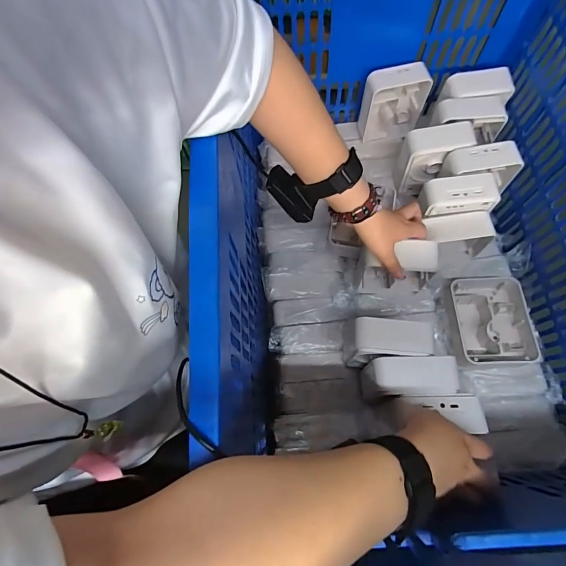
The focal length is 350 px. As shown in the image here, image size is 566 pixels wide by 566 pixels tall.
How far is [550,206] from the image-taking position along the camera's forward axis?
0.511m

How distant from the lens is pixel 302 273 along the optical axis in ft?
1.919

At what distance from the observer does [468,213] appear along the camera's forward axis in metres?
0.510

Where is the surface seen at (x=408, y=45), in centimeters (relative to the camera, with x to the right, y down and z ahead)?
(19.7, -37.3, 55.5)

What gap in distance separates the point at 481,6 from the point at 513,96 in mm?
140

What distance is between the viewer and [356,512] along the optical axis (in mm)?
202

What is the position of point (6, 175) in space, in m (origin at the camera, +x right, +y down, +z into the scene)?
(-0.116, -0.045, 0.148)

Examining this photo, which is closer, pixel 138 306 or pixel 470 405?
pixel 138 306

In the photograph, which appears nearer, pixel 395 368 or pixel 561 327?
pixel 395 368

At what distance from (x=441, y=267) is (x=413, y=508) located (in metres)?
0.436

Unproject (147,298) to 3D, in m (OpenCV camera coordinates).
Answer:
(-0.092, 0.011, 0.240)

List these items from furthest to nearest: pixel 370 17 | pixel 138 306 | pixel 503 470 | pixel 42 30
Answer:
pixel 370 17, pixel 503 470, pixel 138 306, pixel 42 30

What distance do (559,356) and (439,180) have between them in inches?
12.15

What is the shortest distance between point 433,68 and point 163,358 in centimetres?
63.2

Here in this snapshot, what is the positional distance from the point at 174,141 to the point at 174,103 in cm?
2.7

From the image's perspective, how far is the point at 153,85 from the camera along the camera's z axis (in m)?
0.207

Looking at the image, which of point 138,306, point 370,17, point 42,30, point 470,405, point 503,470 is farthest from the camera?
point 370,17

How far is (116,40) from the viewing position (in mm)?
174

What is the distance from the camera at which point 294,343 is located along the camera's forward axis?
549 mm

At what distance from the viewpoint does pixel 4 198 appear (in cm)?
15.1

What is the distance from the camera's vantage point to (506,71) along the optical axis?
541 millimetres

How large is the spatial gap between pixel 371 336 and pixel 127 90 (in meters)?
0.346

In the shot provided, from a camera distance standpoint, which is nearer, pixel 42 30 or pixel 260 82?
pixel 42 30
